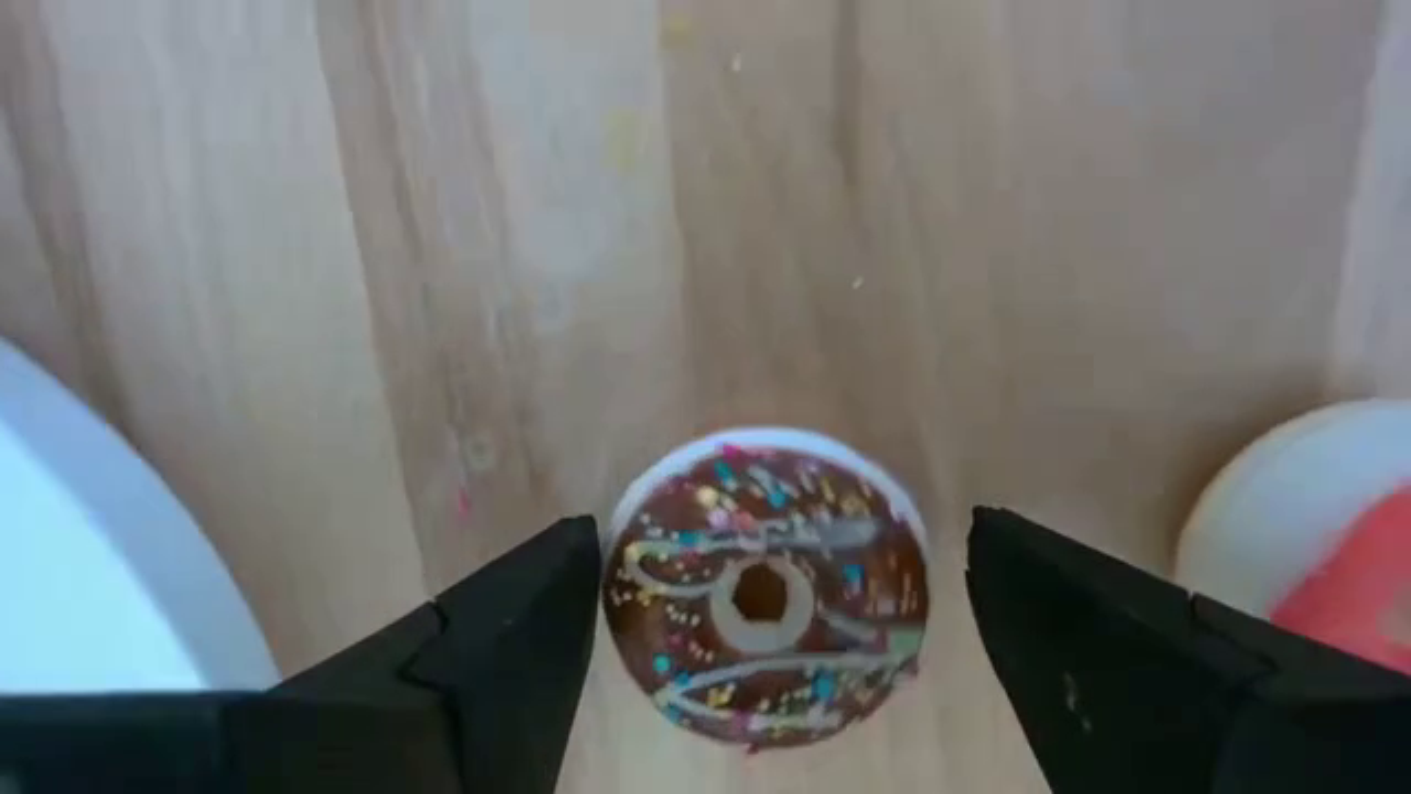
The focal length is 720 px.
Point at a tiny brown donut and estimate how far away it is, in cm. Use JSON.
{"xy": [763, 594], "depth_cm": 9.7}
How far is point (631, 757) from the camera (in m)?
0.129
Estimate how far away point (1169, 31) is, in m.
0.090
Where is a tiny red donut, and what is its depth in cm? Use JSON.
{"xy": [1350, 578], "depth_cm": 9.3}
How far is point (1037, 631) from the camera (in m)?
0.086
